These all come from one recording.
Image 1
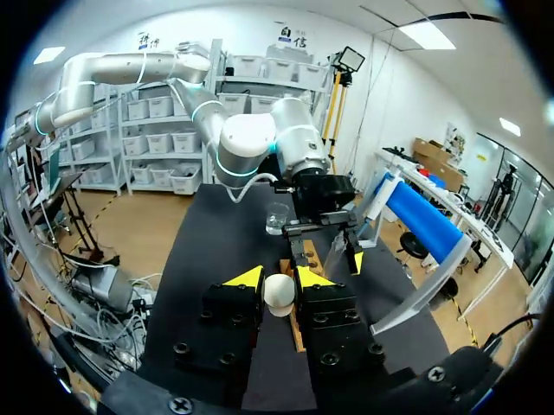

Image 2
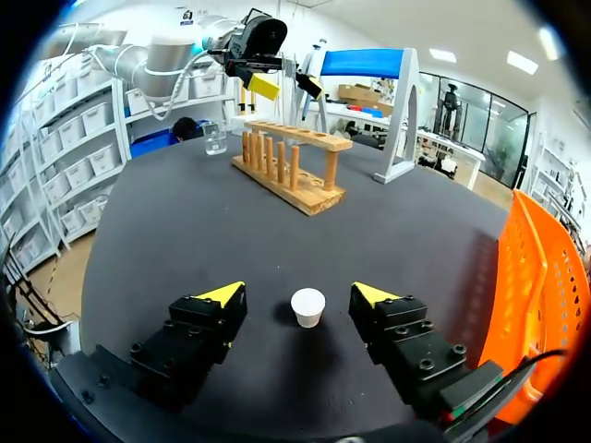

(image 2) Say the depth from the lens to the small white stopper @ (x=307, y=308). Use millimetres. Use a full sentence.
The depth of the small white stopper @ (x=307, y=308) is 109 millimetres.

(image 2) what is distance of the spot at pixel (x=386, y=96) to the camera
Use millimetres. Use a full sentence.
From the lens, the spot at pixel (x=386, y=96) is about 3907 millimetres away.

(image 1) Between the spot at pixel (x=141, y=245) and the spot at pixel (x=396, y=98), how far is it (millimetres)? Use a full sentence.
Going straight from the spot at pixel (x=396, y=98) to the spot at pixel (x=141, y=245) covers 3832 millimetres.

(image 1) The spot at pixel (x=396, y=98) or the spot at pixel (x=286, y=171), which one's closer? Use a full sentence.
Looking at the spot at pixel (x=286, y=171) and the spot at pixel (x=396, y=98), what sits nearer the lens is the spot at pixel (x=286, y=171).

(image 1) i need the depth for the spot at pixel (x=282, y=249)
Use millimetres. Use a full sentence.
In camera coordinates, the spot at pixel (x=282, y=249) has a depth of 508 millimetres.

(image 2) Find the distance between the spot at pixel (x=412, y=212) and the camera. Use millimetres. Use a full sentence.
The spot at pixel (x=412, y=212) sits 248 millimetres from the camera.

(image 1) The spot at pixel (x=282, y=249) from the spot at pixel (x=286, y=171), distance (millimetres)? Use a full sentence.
The spot at pixel (x=282, y=249) and the spot at pixel (x=286, y=171) are 264 millimetres apart.

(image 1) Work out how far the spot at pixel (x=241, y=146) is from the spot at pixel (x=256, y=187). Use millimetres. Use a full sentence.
A straight line from the spot at pixel (x=241, y=146) to the spot at pixel (x=256, y=187) would be 512 millimetres long.

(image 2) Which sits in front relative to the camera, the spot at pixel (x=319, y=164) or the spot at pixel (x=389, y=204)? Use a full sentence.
In the depth comparison of the spot at pixel (x=319, y=164) and the spot at pixel (x=389, y=204), the closer one is the spot at pixel (x=389, y=204).

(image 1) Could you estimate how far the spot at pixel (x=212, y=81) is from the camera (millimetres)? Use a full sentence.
The distance between the lens and the spot at pixel (x=212, y=81) is 1392 millimetres.

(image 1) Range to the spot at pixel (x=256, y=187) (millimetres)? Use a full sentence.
The spot at pixel (x=256, y=187) is at a depth of 816 millimetres.

